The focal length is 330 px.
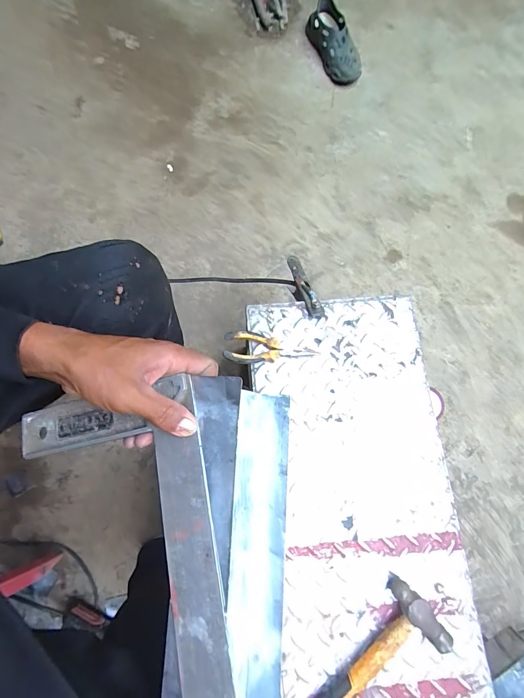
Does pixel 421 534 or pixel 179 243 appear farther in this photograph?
pixel 179 243

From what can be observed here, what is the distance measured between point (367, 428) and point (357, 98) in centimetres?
107.9

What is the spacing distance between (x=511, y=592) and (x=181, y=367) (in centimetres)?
97.5

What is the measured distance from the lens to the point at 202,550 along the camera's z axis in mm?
266

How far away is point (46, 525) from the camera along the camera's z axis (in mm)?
753

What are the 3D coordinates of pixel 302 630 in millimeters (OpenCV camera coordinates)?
(58, 400, 474)

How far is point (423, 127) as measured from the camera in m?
1.07

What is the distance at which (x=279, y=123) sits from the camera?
1.03 m

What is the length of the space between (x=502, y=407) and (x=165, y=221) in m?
1.04

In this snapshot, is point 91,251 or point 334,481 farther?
point 334,481

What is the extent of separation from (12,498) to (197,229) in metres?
0.80

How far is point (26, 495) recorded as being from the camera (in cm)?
76.6

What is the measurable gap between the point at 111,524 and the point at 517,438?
3.341ft

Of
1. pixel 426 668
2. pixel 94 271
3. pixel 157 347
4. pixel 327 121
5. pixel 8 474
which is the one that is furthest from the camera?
pixel 327 121

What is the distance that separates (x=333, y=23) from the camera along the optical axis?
41.93 inches

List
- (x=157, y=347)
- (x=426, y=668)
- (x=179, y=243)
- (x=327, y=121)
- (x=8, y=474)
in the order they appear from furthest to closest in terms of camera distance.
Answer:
1. (x=327, y=121)
2. (x=179, y=243)
3. (x=8, y=474)
4. (x=426, y=668)
5. (x=157, y=347)

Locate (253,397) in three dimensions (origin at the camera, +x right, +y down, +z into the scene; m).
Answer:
(-0.015, 0.080, 0.547)

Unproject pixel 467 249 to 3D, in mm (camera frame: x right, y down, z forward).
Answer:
(604, -292, 978)

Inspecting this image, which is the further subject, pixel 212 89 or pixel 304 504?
pixel 212 89

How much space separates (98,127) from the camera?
37.73 inches

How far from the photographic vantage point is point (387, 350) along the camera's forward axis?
0.58 metres

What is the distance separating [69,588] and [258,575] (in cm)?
52.6

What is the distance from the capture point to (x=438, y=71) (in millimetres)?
1168
